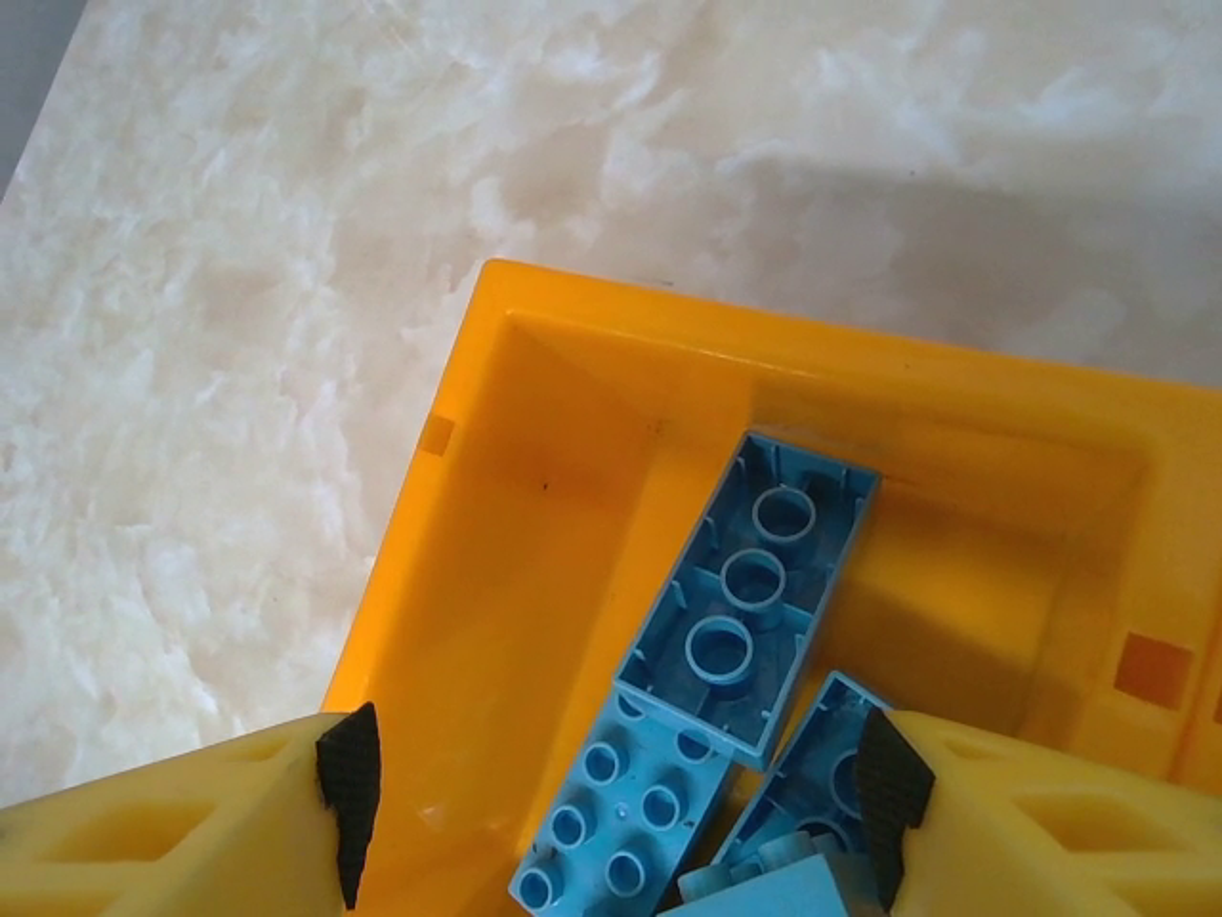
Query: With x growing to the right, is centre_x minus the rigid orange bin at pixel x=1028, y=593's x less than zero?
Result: yes
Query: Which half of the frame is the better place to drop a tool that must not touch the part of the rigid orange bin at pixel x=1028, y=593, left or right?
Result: left
